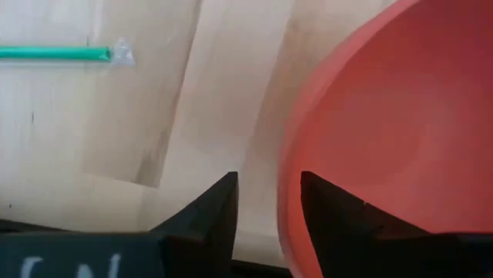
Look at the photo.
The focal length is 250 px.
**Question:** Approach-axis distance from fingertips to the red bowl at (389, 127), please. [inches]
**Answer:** about 1.5 inches

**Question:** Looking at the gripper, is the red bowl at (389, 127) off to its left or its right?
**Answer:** right

